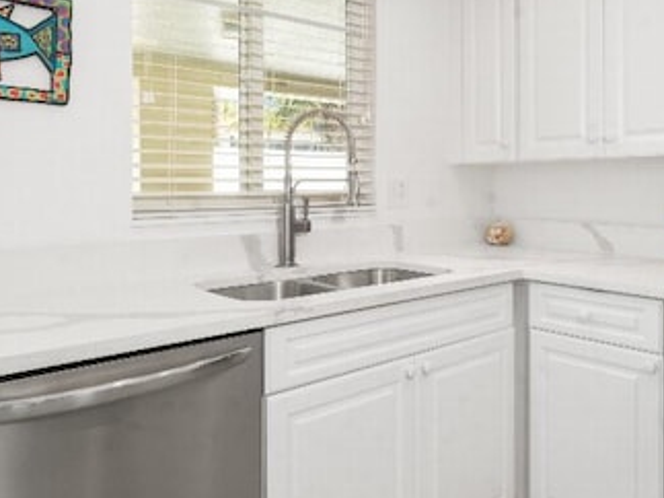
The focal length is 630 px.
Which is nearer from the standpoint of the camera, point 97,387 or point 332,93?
point 97,387

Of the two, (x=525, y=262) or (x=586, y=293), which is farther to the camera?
(x=525, y=262)

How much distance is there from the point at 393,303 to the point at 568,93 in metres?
1.15

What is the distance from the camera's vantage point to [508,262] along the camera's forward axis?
2.29 metres

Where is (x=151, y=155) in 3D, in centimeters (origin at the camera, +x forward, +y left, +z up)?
(210, 57, 31)

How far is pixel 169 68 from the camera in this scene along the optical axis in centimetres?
211

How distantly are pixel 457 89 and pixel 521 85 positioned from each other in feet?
1.23

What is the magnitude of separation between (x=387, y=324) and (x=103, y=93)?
1.09 meters

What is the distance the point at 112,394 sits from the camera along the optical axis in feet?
4.41

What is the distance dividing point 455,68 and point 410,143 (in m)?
0.44

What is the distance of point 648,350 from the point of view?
1744 mm

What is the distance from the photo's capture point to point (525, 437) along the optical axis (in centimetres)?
218

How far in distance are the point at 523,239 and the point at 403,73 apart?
0.94 metres

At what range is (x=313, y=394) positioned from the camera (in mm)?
1663

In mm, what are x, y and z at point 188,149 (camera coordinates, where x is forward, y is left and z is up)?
(2175, 468, 341)

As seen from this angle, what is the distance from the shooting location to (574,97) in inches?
88.8

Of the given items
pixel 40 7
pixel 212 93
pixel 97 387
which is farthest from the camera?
pixel 212 93

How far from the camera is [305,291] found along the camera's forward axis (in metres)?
2.18

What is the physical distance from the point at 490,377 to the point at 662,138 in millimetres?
1000

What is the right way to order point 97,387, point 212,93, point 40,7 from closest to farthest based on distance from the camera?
1. point 97,387
2. point 40,7
3. point 212,93

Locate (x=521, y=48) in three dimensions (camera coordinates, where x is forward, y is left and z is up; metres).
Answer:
(2.45, -0.78, 0.83)

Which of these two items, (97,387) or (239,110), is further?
(239,110)

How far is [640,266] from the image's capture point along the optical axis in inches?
82.4
